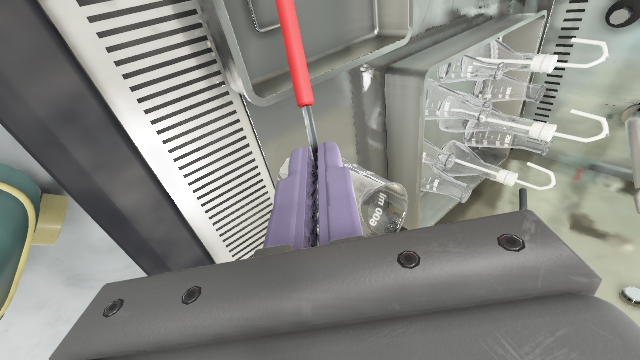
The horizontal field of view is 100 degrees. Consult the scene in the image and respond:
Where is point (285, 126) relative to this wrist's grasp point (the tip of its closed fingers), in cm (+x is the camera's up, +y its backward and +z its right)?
(4.9, -15.5, -3.7)

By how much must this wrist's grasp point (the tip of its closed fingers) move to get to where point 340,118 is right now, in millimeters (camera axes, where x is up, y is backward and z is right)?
(69, -201, 28)

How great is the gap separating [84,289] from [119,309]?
4.068ft

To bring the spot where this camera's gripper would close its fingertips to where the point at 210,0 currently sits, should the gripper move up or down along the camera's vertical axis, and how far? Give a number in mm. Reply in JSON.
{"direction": "up", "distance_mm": 114}

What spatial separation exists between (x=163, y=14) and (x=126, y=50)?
3.9cm

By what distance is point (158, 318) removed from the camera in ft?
0.199

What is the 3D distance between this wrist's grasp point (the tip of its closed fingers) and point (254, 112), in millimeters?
153

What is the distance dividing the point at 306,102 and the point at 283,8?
0.051 meters

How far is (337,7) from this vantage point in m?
0.286

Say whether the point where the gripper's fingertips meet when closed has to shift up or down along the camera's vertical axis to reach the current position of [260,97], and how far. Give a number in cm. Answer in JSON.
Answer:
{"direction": "up", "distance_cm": 5.7}

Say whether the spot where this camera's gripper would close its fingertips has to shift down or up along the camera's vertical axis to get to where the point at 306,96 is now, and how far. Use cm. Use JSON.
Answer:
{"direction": "up", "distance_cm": 3.4}

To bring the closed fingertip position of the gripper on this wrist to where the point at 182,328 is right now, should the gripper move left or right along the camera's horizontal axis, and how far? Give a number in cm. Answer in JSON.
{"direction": "left", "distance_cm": 2.7}

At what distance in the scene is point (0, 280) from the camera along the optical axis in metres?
0.556

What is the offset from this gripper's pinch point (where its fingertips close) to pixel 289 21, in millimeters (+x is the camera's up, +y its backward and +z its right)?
(73, 8, -15)

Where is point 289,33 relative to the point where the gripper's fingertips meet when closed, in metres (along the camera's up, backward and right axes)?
(0.067, 0.007, -0.015)

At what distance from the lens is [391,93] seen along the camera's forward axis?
0.372 m

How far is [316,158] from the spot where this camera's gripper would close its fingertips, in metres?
0.002

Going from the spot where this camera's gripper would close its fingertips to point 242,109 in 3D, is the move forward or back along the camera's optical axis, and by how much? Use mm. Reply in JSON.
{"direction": "forward", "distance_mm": 119}

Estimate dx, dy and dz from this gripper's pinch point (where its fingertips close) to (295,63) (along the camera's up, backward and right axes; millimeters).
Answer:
(51, 7, -12)

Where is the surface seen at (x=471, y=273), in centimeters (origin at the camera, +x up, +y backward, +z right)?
(-1.8, -5.2, 2.9)
